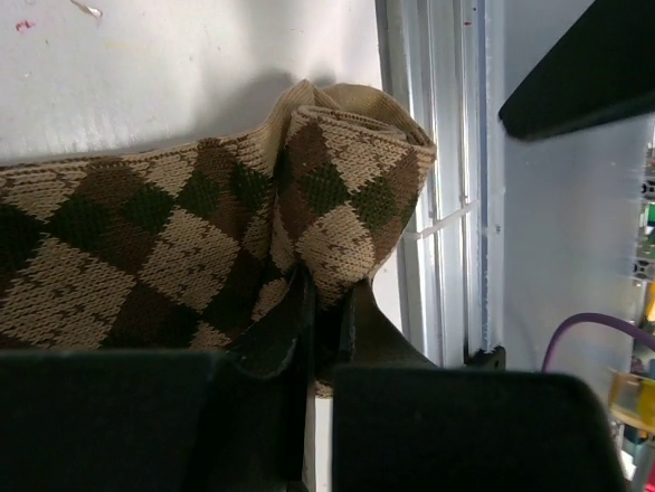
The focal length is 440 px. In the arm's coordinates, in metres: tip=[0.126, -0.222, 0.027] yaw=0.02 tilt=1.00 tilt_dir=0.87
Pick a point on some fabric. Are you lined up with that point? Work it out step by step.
Fabric: at (324, 313)
Where the gripper would land, going straight down: (294, 263)
Offset right in the image ≈ -0.035 m (as if seen from straight overhead; perspective puts the point's pixel right of the landing spot)
Offset up in the image ≈ 0.007 m (as if seen from straight overhead; perspective puts the point's pixel below the landing spot)
Image right, in the arm's axes = (cos(yaw), sin(yaw)) = (cos(0.02), sin(0.02)) = (1.000, 0.020)
Image up, in the arm's axes = (-sin(yaw), cos(yaw)) = (-0.020, 1.000)
Move = offset right × image right + offset up × image up = -0.035 × (1.000, 0.020) + 0.007 × (-0.020, 1.000) = (-0.035, 0.006) m
New position = tip + move = (0.126, -0.222) + (-0.035, 0.006) = (0.091, -0.216) m
Length of the move = √((-0.035)² + 0.006²) = 0.036 m
Lined up (within 0.02 m)? 0.036 ≥ 0.02, so no
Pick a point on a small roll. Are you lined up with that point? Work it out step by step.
Small roll: at (341, 196)
Where the gripper would land, going straight down: (294, 263)
Offset right in the image ≈ -0.015 m (as if seen from straight overhead; perspective puts the point's pixel right of the landing spot)
Offset up in the image ≈ 0.031 m
Image right, in the arm's axes = (cos(yaw), sin(yaw)) = (cos(0.02), sin(0.02)) = (1.000, 0.020)
Image up, in the arm's axes = (-sin(yaw), cos(yaw)) = (-0.020, 1.000)
Move = offset right × image right + offset up × image up = -0.015 × (1.000, 0.020) + 0.031 × (-0.020, 1.000) = (-0.016, 0.031) m
New position = tip + move = (0.126, -0.222) + (-0.016, 0.031) = (0.110, -0.191) m
Length of the move = √((-0.016)² + 0.031²) = 0.035 m
Lined up (within 0.02 m)? 0.035 ≥ 0.02, so no
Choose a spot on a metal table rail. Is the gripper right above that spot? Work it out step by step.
Metal table rail: at (442, 179)
Where the gripper would land, going straight down: (294, 263)
Offset right in the image ≈ 0.098 m
Offset up in the image ≈ 0.026 m
Image right, in the arm's axes = (cos(yaw), sin(yaw)) = (cos(0.02), sin(0.02)) = (1.000, 0.020)
Image up, in the arm's axes = (-sin(yaw), cos(yaw)) = (-0.020, 1.000)
Move = offset right × image right + offset up × image up = 0.098 × (1.000, 0.020) + 0.026 × (-0.020, 1.000) = (0.097, 0.028) m
New position = tip + move = (0.126, -0.222) + (0.097, 0.028) = (0.223, -0.194) m
Length of the move = √(0.097² + 0.028²) = 0.101 m
Lined up (within 0.02 m)? 0.101 ≥ 0.02, so no
